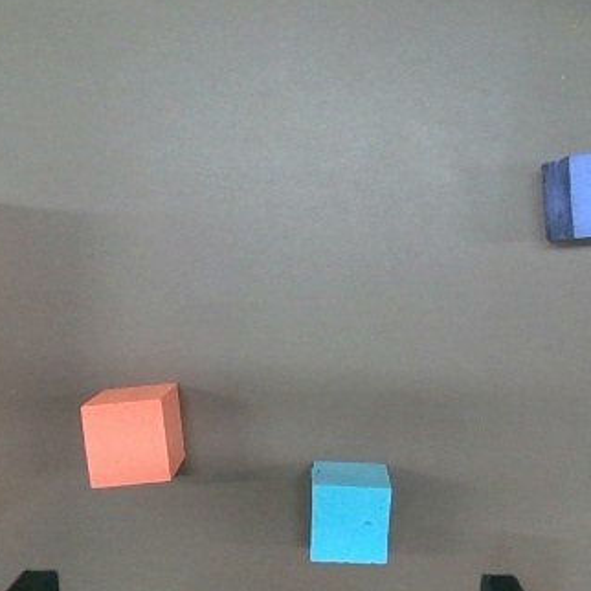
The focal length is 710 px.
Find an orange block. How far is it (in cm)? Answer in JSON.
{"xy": [134, 432], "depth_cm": 51.7}
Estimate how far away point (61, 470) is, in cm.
58.2
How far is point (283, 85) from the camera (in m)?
0.550
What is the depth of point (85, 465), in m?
0.582
